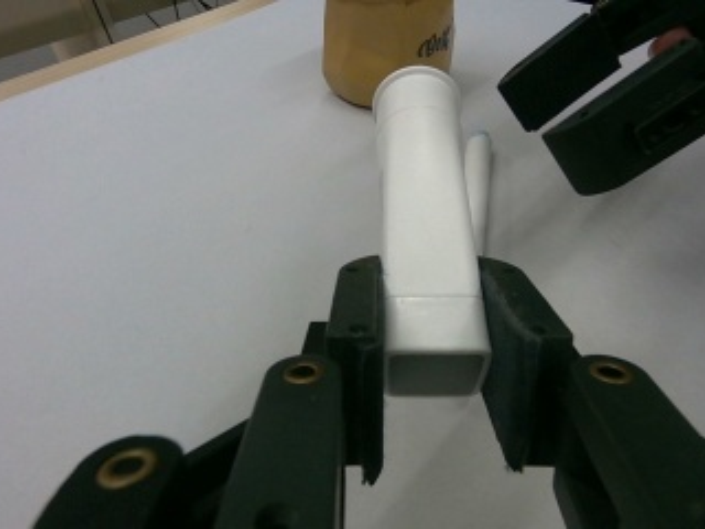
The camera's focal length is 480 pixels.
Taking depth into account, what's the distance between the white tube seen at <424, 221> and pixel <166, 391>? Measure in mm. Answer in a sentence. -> The real-world distance between the white tube seen at <424, 221> and pixel <166, 391> is approximately 121 mm.
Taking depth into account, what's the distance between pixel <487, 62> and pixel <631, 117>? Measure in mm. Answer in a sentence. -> The real-world distance between pixel <487, 62> and pixel <631, 117> is approximately 243 mm.
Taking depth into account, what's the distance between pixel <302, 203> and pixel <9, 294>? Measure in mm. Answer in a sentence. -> The real-world distance between pixel <302, 203> and pixel <9, 294> is approximately 129 mm.
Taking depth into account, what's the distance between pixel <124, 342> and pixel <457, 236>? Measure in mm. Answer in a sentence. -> The real-world distance between pixel <124, 342> and pixel <457, 236> is approximately 146 mm.
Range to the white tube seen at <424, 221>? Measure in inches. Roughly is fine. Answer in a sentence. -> The camera sees the white tube seen at <424, 221> at a depth of 4 in.
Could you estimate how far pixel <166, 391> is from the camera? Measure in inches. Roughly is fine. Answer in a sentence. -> From where the picture was taken, pixel <166, 391> is about 7 in away.
